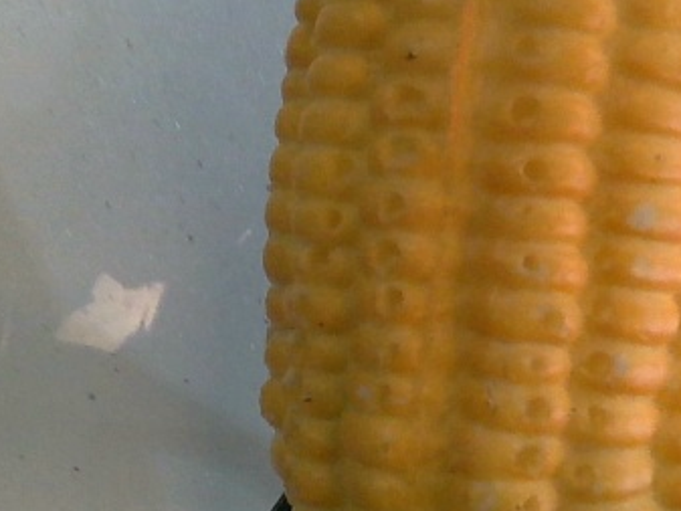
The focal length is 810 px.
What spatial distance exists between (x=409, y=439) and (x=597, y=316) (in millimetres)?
17

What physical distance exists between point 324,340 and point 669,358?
0.027 m

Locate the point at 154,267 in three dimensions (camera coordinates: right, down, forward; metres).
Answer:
(-0.026, 0.002, 0.117)

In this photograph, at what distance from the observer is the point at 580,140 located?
0.056 meters

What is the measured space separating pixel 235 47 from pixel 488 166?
0.209 ft

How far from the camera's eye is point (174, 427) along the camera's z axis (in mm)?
118

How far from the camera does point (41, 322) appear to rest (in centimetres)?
12.1

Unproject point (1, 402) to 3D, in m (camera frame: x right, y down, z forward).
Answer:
(-0.050, 0.022, 0.123)

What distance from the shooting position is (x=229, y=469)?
0.383 feet

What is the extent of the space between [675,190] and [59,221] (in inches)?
3.52

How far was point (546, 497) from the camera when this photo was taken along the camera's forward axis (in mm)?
57

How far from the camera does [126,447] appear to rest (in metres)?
0.120

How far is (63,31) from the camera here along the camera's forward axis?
117 mm

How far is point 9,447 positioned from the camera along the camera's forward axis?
12.3cm

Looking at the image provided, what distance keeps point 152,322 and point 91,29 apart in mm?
42

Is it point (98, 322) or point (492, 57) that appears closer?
point (492, 57)

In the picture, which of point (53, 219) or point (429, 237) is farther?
point (53, 219)

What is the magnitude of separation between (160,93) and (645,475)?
0.083 metres

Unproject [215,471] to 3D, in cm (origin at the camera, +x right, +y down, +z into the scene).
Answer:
(-1.8, 3.1, 11.7)

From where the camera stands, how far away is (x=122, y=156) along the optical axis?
11.6cm

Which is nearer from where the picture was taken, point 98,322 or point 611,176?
point 611,176
